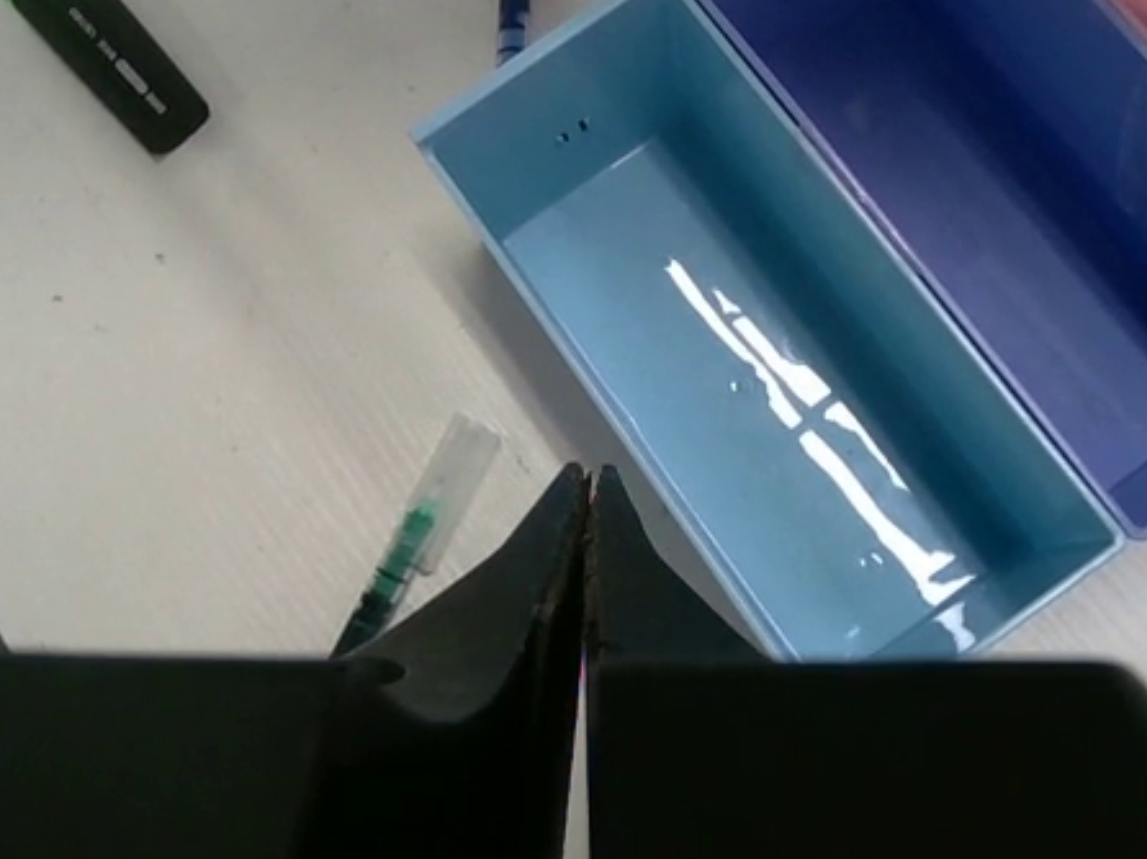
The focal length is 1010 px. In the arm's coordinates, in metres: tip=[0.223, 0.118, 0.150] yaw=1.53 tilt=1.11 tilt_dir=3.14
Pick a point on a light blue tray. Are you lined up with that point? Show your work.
Light blue tray: at (582, 132)
Going straight down, the gripper lands at: (647, 546)
Gap right in the picture ≈ -0.017 m
Gap up in the picture ≈ 0.110 m
Picture right, in the arm's axes = (cos(yaw), sin(yaw)) = (cos(1.53), sin(1.53)) = (0.041, 0.999)
Picture up, in the arm's axes = (-sin(yaw), cos(yaw)) = (-0.999, 0.041)
Move = gap right · picture right + gap up · picture up = -0.017 · (0.041, 0.999) + 0.110 · (-0.999, 0.041) = (-0.111, -0.012) m
Target = tip + move = (0.223, 0.118) + (-0.111, -0.012) = (0.112, 0.106) m
Length of the move = √((-0.111)² + (-0.012)²) = 0.112 m
Lined up (within 0.02 m)? 0.112 ≥ 0.02, so no
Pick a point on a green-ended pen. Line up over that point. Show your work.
Green-ended pen: at (412, 541)
Going straight down, the gripper lands at: (647, 546)
Gap right in the picture ≈ -0.067 m
Gap up in the picture ≈ 0.001 m
Picture right, in the arm's axes = (cos(yaw), sin(yaw)) = (cos(1.53), sin(1.53)) = (0.041, 0.999)
Picture up, in the arm's axes = (-sin(yaw), cos(yaw)) = (-0.999, 0.041)
Move = gap right · picture right + gap up · picture up = -0.067 · (0.041, 0.999) + 0.001 · (-0.999, 0.041) = (-0.004, -0.067) m
Target = tip + move = (0.223, 0.118) + (-0.004, -0.067) = (0.219, 0.051) m
Length of the move = √((-0.004)² + (-0.067)²) = 0.067 m
Lined up before moving (within 0.02 m)? 0.067 ≥ 0.02, so no
